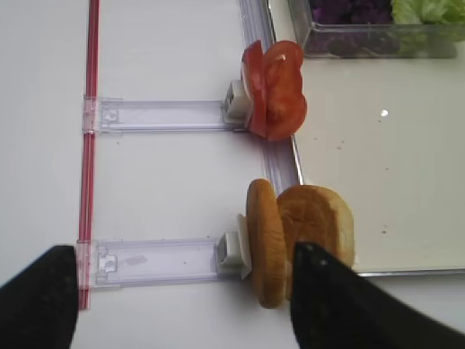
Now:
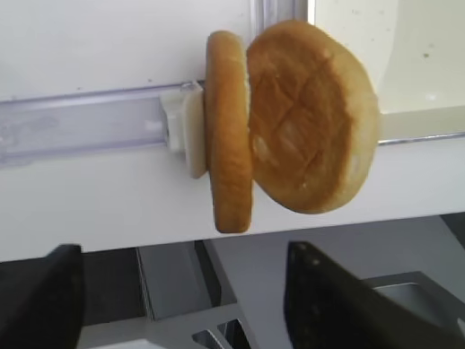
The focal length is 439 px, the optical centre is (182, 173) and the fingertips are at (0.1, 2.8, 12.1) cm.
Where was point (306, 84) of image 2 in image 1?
[306, 208]
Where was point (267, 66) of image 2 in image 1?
[283, 212]
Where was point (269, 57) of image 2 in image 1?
[283, 207]
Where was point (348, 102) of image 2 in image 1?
[330, 203]
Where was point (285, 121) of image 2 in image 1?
[299, 236]
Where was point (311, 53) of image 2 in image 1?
[305, 190]
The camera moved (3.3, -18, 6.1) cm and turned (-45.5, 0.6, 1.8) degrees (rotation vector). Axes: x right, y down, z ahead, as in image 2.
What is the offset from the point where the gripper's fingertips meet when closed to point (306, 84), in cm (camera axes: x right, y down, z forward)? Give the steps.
Match in image 1: (306, 208)
Lens distortion: small
Without the rotation = (306, 208) rotated by (45.5, -0.6, -1.8) degrees = (335, -213)
Disparity in y = -213 − 84 = -297 px
Pixels from centre = -213 − 173 = -386 px
Depth = (focal length × move down − pixels from centre × move ahead) ÷ disparity = (439 × (-18) − (-386) × 6.1) ÷ (-297) = (-7902 − (-2354.6)) ÷ (-297) = -5547.4 ÷ (-297) = 18.7 cm
Right of the camera = (x − centre x) × depth ÷ focal length = (306 − 182) × 18.7 ÷ 439 = 5.3 cm
Down from the camera = (y − centre y) × depth ÷ focal length = (84 − 173) × 18.7 ÷ 439 = -3.8 cm
From the fingertips = (right, down, depth) − fingertips = (5.3, -3.8, 18.7) − (0.1, 2.8, 12.1) = (5.2, -6.6, 6.6) cm
Between the fingers? no
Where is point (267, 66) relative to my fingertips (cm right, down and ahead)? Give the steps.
Match in image 1: (283, 212)
Lens distortion: small
Without the rotation = (283, 212) rotated by (45.5, -0.6, -1.8) degrees = (303, -205)
Disparity in y = -205 − 66 = -271 px
Pixels from centre = -205 − 173 = -378 px
Depth = (focal length × move down − pixels from centre × move ahead) ÷ disparity = (439 × (-18) − (-378) × 6.1) ÷ (-271) = (-7902 − (-2305.8)) ÷ (-271) = -5596.2 ÷ (-271) = 20.7 cm
Right of the camera = (x − centre x) × depth ÷ focal length = (267 − 182) × 20.7 ÷ 439 = 4.0 cm
Down from the camera = (y − centre y) × depth ÷ focal length = (66 − 173) × 20.7 ÷ 439 = -5.0 cm
From the fingertips = (right, down, depth) − fingertips = (4.0, -5.0, 20.7) − (0.1, 2.8, 12.1) = (3.9, -7.8, 8.6) cm
Between the fingers? no
